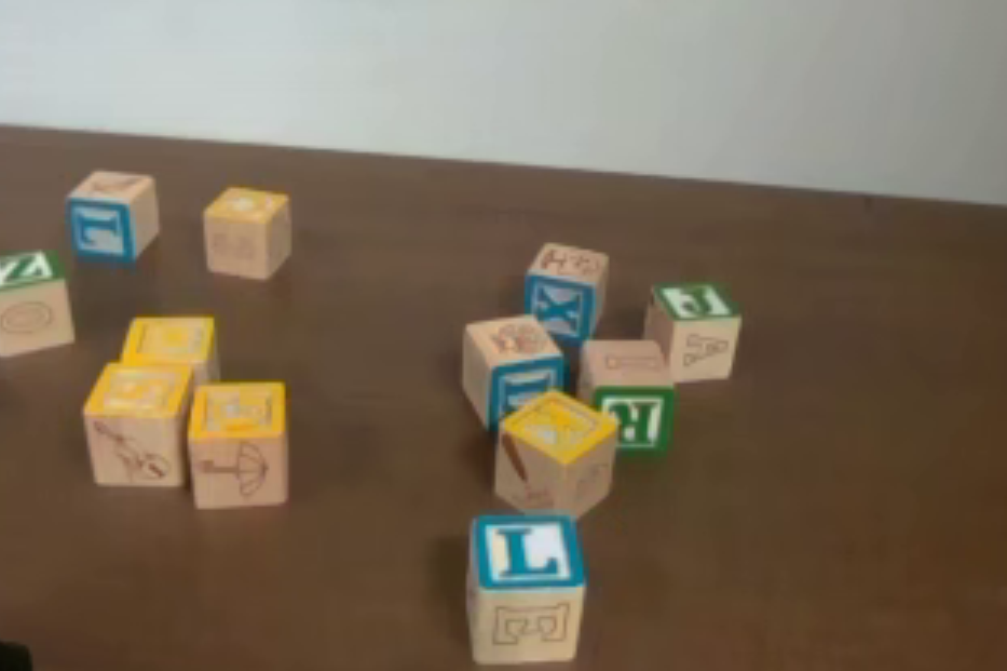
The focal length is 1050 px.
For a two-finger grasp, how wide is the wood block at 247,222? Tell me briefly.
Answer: 0.038 meters wide.
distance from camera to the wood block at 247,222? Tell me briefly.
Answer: Roughly 0.482 meters from the viewpoint.
